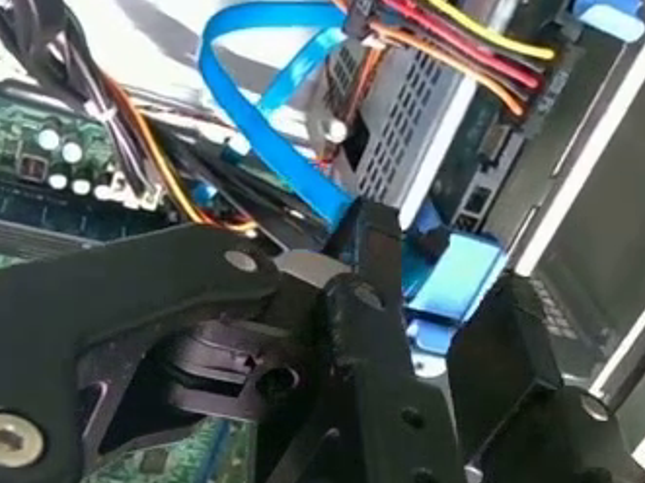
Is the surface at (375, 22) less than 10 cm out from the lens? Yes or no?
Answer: no
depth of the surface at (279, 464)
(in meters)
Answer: roughly 0.106 m
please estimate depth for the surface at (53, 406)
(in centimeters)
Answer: roughly 7.2 cm
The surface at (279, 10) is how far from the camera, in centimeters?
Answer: roughly 21.0 cm
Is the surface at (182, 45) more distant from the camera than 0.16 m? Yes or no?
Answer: yes
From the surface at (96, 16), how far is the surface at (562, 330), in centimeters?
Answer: roughly 22.0 cm
